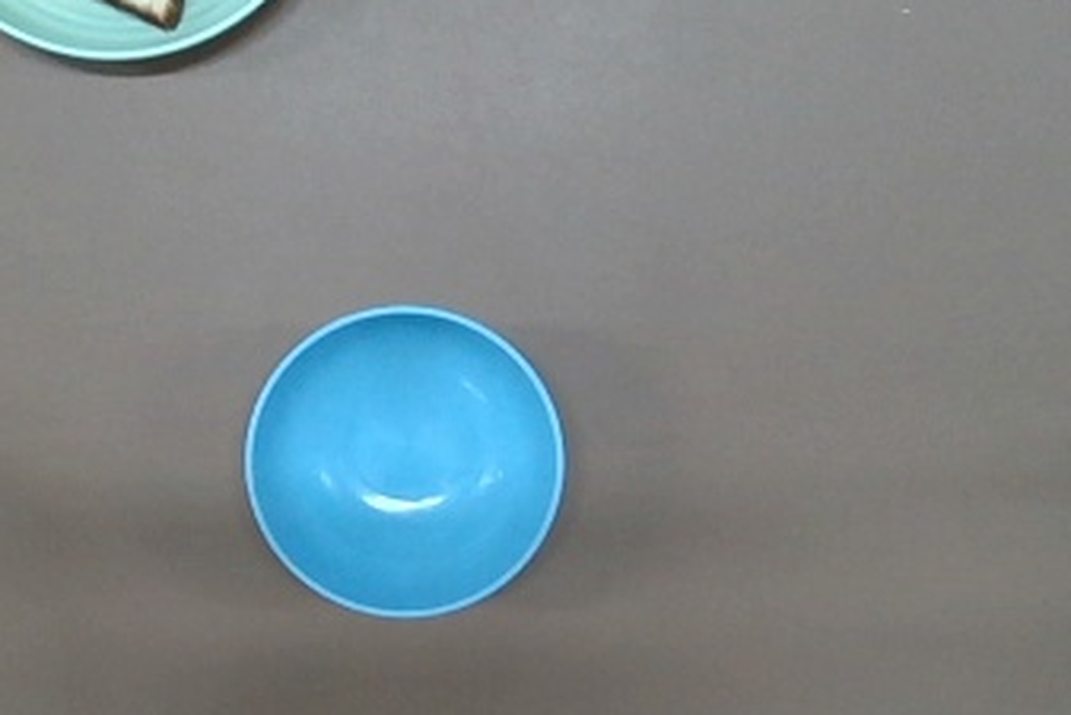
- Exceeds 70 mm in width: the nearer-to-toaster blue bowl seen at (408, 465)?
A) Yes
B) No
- A
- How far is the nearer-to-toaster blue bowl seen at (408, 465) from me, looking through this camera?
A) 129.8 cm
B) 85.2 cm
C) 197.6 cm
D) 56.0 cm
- D
